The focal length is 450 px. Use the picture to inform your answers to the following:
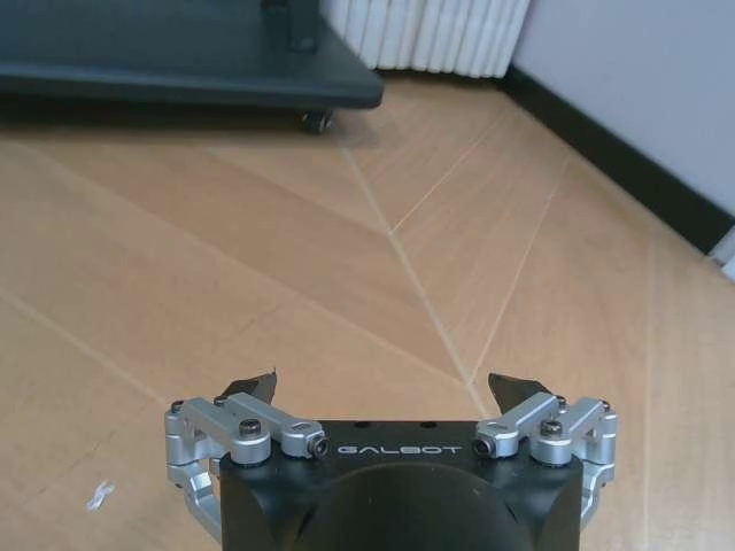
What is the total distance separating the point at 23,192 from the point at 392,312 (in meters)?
0.38

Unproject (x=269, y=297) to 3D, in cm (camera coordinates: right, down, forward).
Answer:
(-8.3, 1.6, 40.0)

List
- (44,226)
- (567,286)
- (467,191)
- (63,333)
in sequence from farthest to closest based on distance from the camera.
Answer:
(467,191), (567,286), (44,226), (63,333)

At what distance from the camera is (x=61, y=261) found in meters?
0.38

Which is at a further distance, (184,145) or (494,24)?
(494,24)

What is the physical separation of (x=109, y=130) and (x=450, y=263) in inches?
16.97

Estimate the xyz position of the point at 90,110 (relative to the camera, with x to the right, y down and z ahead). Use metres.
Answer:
(-0.339, -0.211, 0.553)

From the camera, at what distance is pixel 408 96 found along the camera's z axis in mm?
774

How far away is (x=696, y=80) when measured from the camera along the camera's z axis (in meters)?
0.65

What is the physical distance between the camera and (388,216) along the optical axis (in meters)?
0.53

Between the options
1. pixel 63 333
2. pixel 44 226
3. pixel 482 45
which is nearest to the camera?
pixel 63 333

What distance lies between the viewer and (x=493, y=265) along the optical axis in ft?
1.66

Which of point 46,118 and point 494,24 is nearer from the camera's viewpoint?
point 46,118

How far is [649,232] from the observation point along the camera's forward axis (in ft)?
2.16

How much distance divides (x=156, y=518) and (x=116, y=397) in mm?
90

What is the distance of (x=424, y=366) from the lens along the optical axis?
387mm

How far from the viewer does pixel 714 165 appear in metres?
0.65

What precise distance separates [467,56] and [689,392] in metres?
0.70

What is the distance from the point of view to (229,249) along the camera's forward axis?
1.424 ft

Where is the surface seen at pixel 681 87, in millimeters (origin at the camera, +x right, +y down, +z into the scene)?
(481, -290, 671)

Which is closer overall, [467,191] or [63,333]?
[63,333]

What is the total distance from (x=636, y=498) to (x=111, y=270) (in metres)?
0.46

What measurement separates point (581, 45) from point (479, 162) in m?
0.32
